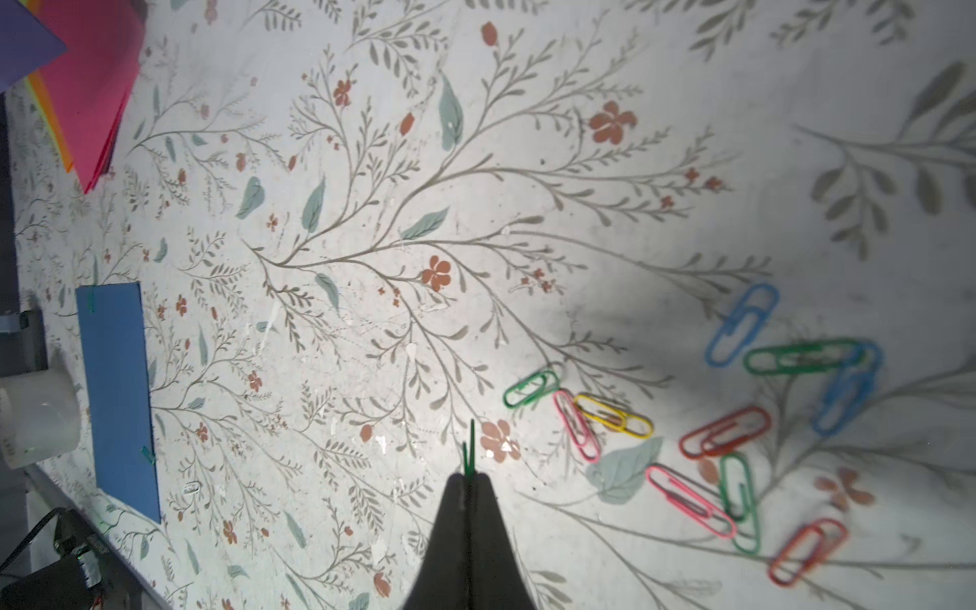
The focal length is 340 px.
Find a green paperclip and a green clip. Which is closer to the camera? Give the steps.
Green paperclip: pixel (798, 365), depth ≈ 10.3 cm
Green clip: pixel (540, 382), depth ≈ 14.1 cm
Depths: 10.3 < 14.1
Answer: green paperclip
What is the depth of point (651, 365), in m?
0.121
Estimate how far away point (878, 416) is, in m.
0.096
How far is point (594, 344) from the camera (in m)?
0.130
